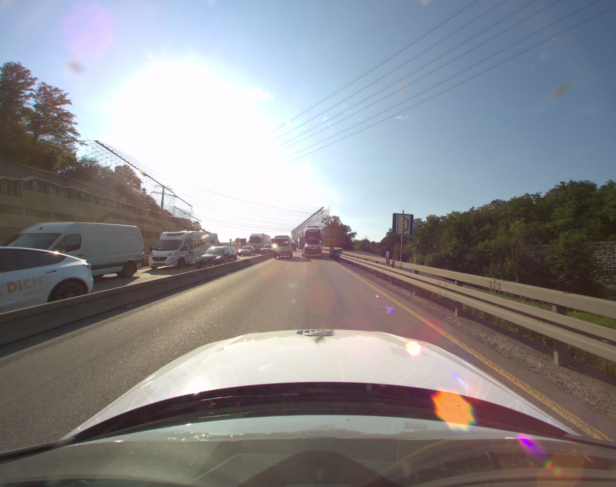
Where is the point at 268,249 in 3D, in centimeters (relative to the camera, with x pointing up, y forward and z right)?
(-115, 3729, -709)

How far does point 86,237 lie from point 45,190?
192 ft

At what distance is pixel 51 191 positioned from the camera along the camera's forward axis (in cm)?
4782

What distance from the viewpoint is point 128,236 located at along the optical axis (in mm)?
11956

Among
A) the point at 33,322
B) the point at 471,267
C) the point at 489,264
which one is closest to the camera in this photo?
the point at 33,322

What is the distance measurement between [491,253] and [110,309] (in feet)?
235

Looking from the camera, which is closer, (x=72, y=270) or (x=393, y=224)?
(x=72, y=270)

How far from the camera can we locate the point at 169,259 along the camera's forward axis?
50.7 ft

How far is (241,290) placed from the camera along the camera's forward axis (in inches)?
313

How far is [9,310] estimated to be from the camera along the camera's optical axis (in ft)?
14.9

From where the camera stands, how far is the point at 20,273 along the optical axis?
15.7 feet

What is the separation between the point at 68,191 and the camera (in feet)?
169

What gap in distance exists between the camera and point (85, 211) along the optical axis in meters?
54.2

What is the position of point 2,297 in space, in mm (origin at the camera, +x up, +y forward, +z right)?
(-1054, 4431, -5955)

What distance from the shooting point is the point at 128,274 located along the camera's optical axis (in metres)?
11.9

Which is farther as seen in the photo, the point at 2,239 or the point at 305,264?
the point at 2,239

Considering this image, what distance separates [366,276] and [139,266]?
1213 cm

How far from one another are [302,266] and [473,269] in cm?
6502

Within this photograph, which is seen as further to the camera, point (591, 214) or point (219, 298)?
point (591, 214)

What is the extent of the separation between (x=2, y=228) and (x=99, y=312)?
2235 inches

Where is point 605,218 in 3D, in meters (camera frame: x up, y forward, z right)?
(7.73, 76.48, 97.37)

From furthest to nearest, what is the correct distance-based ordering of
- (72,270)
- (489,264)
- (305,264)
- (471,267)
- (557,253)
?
(471,267) > (489,264) > (557,253) > (305,264) > (72,270)

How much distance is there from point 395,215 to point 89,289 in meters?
9.84
